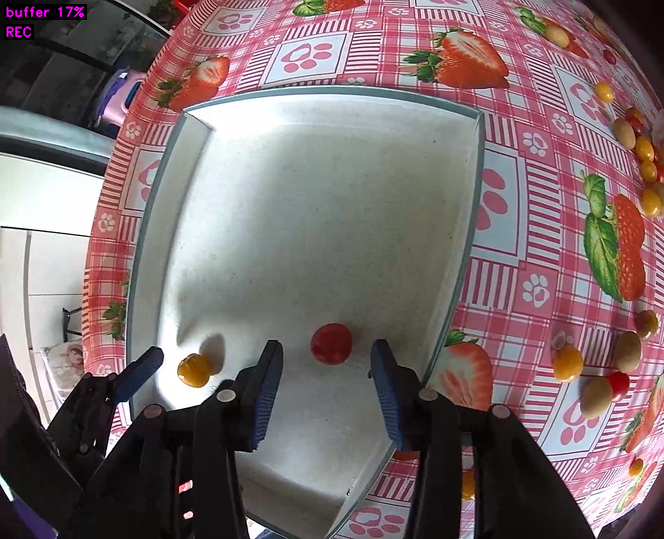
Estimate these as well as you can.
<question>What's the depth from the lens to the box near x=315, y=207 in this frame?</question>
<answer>Close to 14.3 cm.</answer>
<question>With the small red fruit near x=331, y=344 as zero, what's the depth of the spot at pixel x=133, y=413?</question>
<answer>About 3.9 cm.</answer>
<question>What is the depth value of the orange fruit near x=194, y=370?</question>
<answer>It's about 14.8 cm away.</answer>
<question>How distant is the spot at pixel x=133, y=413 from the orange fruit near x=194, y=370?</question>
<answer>I get 11.7 cm.</answer>
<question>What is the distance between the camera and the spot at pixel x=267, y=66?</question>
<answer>Estimated at 16.3 cm.</answer>
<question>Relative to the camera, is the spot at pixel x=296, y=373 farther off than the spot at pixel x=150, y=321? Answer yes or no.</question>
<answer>no</answer>
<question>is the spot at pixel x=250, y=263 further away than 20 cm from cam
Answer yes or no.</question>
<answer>no</answer>
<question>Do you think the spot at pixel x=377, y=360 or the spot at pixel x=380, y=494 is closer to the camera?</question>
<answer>The spot at pixel x=377, y=360 is closer.</answer>
